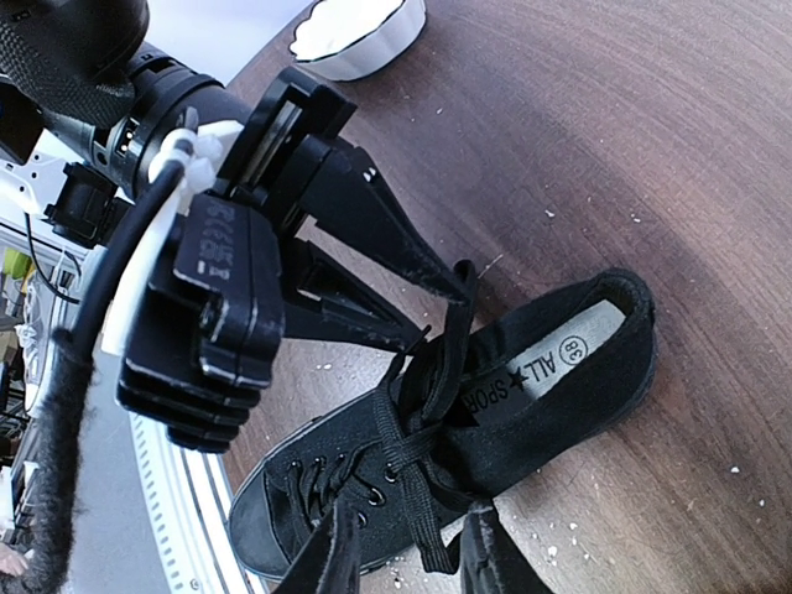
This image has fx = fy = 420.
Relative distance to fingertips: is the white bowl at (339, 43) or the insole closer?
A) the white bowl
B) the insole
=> B)
